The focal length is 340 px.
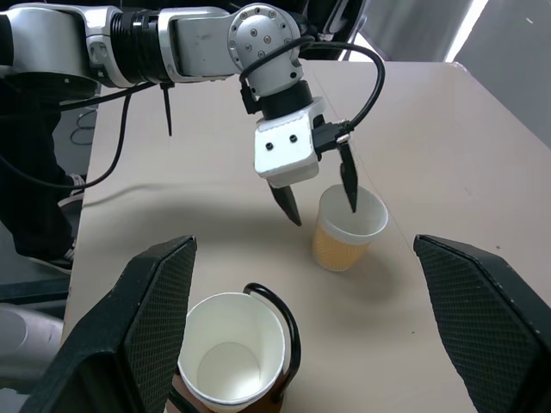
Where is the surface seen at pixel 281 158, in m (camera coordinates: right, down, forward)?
(0.009, -0.036, 0.257)

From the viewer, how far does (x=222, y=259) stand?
0.395m

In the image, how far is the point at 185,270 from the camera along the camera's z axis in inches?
3.71

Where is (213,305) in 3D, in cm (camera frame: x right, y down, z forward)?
(-4.4, 7.5, 25.9)

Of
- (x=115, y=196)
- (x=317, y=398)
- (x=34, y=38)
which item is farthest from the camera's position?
(x=115, y=196)

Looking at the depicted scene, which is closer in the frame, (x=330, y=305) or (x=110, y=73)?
(x=110, y=73)

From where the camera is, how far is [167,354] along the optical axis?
0.076m

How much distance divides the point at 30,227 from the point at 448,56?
1.562m

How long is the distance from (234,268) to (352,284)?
0.138 meters

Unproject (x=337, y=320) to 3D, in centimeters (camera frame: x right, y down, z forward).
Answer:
(7.1, 12.2, 36.4)

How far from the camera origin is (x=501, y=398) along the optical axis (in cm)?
6.7

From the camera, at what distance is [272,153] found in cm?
26.2

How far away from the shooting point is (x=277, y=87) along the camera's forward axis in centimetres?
28.1

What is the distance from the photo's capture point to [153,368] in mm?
69

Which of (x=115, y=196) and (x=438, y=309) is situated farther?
(x=115, y=196)

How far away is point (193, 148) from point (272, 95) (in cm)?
24.9

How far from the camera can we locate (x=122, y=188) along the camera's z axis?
0.444m

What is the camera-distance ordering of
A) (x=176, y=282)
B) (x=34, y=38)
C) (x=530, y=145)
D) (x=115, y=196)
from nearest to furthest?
(x=176, y=282), (x=34, y=38), (x=115, y=196), (x=530, y=145)

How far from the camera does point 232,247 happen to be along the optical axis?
407mm

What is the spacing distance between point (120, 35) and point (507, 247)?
522 mm

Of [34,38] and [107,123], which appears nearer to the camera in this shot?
[34,38]

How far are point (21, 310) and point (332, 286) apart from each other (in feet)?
1.376

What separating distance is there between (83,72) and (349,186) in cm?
25.3
